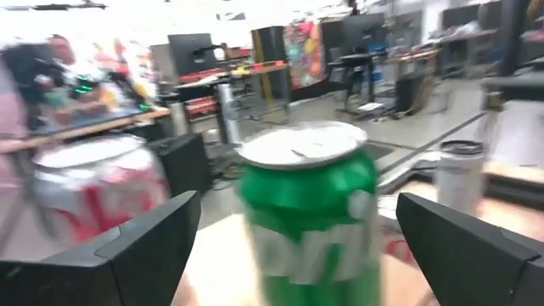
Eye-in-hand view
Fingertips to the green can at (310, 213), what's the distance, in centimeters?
0.9 cm
